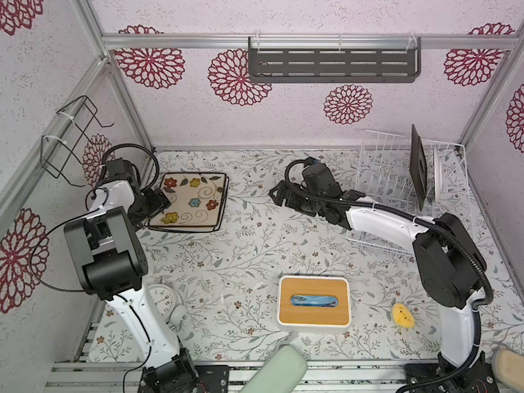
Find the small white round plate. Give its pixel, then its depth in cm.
(438, 172), 98.9 cm
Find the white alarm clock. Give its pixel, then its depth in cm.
(168, 301), 83.7 cm
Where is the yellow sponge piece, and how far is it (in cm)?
(401, 315), 83.3 cm
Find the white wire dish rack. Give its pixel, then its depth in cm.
(427, 180), 107.2 cm
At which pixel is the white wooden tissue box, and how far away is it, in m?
(303, 301), 0.854 m
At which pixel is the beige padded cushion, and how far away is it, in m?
(520, 374), 0.748 m
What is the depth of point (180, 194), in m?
1.06
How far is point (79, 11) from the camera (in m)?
0.85
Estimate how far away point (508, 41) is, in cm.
94.8
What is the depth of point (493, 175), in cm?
111.4
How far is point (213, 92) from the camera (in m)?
1.09
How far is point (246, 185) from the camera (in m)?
1.12
